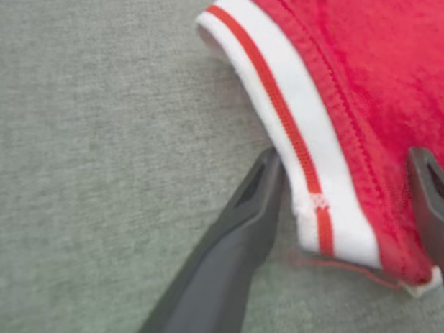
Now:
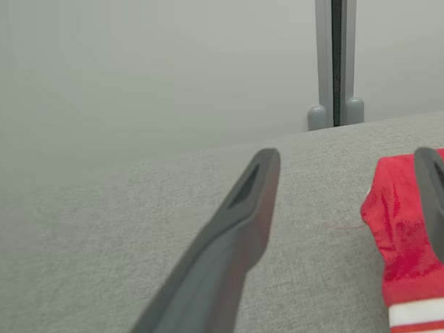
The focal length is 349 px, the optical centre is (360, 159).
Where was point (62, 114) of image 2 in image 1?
out of view
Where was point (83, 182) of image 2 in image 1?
out of view
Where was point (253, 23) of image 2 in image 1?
out of view
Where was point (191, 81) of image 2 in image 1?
out of view
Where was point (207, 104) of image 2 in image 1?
out of view
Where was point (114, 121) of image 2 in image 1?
out of view
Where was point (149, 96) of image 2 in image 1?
out of view
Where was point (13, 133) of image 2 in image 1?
out of view
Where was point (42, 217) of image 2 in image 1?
out of view
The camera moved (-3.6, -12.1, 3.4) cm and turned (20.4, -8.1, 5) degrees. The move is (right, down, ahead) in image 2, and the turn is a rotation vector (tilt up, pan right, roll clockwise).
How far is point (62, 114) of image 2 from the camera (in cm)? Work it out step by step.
In image 1: out of view, so can't triangulate
Estimated depth ≈ 54.3 cm
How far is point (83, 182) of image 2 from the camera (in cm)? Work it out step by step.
In image 1: out of view, so can't triangulate
Estimated depth ≈ 29.4 cm
